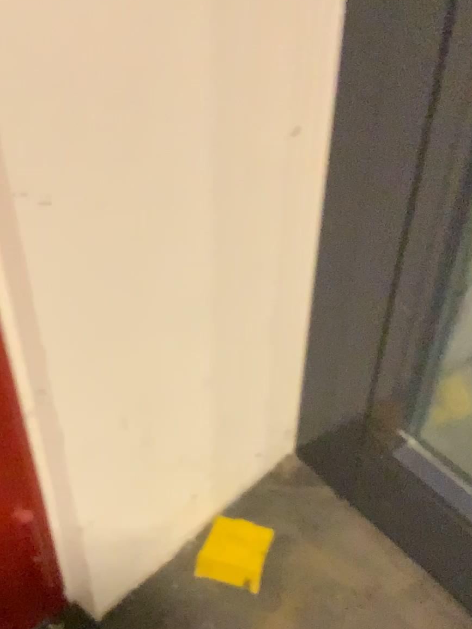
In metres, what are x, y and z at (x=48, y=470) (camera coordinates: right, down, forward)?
(-0.24, 0.20, 1.10)

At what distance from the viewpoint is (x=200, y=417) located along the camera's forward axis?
1.27m

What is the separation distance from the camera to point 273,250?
1.20 m

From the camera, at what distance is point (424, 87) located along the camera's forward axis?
3.25 ft

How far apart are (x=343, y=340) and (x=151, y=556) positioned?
0.46 m

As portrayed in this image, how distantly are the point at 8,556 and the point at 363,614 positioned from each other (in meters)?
0.56

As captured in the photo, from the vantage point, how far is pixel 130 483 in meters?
1.22

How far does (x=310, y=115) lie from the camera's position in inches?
43.2

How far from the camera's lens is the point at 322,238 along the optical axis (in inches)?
49.3

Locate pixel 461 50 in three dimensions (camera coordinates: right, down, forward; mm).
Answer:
(229, -268, 932)

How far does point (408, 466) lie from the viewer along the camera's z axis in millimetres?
1324

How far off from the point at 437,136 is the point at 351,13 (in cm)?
17

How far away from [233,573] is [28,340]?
63 centimetres

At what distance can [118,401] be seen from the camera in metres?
1.09

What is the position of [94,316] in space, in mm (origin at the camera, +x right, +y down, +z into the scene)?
(-157, 2, 970)

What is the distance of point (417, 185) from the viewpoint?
1060 mm

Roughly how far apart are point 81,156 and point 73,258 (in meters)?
0.11
